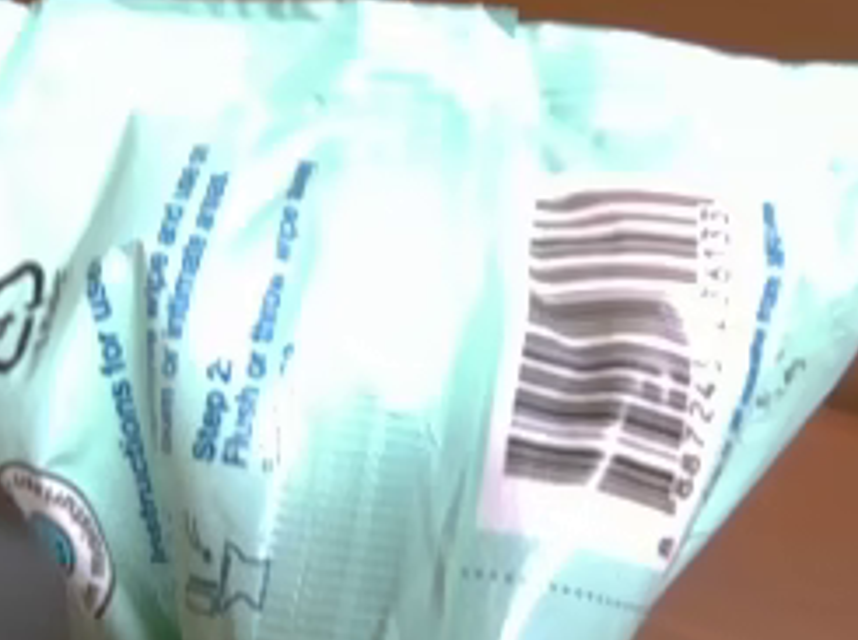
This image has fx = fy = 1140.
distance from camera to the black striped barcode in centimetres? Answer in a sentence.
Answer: It's 7.0 cm away.
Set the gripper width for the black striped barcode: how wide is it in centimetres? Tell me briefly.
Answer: Approximately 1.1 cm.
